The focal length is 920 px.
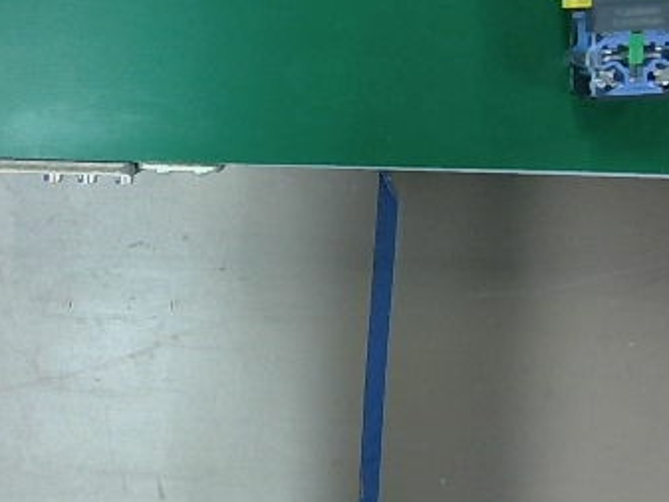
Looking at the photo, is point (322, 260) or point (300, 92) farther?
point (322, 260)

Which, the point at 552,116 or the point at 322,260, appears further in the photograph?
the point at 322,260

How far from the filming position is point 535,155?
1.209 ft

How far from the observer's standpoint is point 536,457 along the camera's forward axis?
0.471 meters

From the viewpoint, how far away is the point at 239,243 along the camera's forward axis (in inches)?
17.44

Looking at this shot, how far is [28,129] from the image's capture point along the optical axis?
0.359m

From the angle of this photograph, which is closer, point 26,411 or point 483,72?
point 483,72

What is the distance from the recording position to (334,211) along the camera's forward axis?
442mm

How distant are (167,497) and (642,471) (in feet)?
0.790

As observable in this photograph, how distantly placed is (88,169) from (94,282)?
0.096m

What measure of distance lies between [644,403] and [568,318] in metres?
0.060

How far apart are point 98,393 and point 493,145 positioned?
0.754 ft

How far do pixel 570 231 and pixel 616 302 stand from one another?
0.142ft

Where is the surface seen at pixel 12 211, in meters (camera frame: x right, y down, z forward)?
(-0.153, -0.019, 0.435)

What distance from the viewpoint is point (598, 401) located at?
18.35 inches

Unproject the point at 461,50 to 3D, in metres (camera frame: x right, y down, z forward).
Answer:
(0.050, -0.079, 0.362)

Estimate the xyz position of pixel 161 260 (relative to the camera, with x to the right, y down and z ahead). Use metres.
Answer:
(-0.083, 0.005, 0.443)

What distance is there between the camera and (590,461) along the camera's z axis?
1.550ft

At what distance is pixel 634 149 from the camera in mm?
370

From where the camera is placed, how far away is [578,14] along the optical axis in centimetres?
34.8

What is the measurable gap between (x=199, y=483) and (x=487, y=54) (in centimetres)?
25.5
